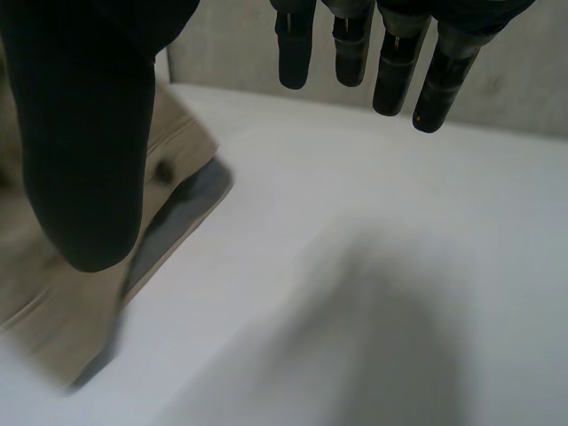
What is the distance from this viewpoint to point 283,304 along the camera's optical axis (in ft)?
1.112

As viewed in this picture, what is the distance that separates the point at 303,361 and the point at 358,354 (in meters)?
0.046

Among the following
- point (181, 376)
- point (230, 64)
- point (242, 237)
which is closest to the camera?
point (181, 376)

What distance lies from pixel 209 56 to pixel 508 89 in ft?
2.178

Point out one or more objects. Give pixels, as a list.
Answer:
- shorts (53, 294)

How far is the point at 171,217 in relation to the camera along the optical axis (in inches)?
17.65

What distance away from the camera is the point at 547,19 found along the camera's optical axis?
518mm

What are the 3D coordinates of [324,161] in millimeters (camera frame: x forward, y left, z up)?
(549, -68, 77)

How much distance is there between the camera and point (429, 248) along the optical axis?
382 mm

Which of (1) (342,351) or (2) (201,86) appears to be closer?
(1) (342,351)

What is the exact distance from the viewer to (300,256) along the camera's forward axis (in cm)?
38.7

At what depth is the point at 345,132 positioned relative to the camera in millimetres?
630

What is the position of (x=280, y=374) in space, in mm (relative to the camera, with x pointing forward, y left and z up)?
(286, 0, -135)

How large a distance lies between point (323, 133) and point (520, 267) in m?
0.379

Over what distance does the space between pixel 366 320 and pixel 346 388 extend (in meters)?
0.064

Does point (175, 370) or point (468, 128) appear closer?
point (175, 370)

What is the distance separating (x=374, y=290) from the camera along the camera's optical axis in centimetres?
34.2

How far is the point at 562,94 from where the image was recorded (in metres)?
0.541
